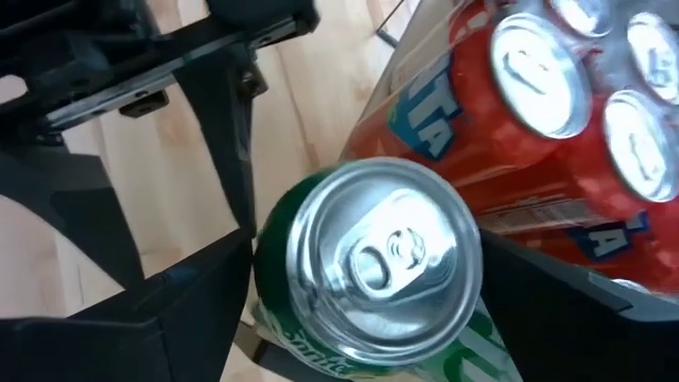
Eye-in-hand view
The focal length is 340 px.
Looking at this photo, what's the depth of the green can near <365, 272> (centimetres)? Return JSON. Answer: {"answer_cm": 8.6}
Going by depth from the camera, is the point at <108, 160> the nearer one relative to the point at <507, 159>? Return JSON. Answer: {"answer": false}
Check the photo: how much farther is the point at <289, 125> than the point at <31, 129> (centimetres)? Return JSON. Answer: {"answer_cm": 23.5}
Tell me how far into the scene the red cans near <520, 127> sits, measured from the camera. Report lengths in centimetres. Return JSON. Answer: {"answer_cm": 13.0}
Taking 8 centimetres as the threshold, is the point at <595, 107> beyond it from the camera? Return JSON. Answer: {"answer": true}
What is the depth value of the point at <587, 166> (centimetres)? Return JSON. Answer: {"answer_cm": 15.2}
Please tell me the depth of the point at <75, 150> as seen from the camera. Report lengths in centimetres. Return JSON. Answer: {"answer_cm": 29.6}
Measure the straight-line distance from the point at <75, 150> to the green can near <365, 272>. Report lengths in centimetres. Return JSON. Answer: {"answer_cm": 31.8}
